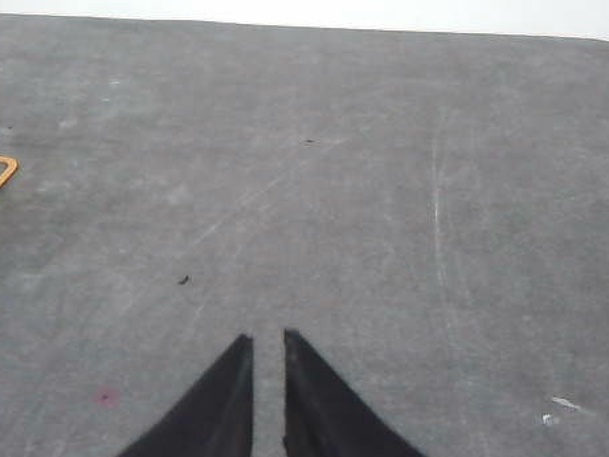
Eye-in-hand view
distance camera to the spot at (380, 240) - 353 millimeters
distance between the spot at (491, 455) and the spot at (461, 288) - 99 millimeters
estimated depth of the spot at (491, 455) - 242 millimeters
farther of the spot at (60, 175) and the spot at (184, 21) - the spot at (184, 21)
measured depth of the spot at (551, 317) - 310 millimeters
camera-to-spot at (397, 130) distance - 475 millimeters
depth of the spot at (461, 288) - 323 millimeters
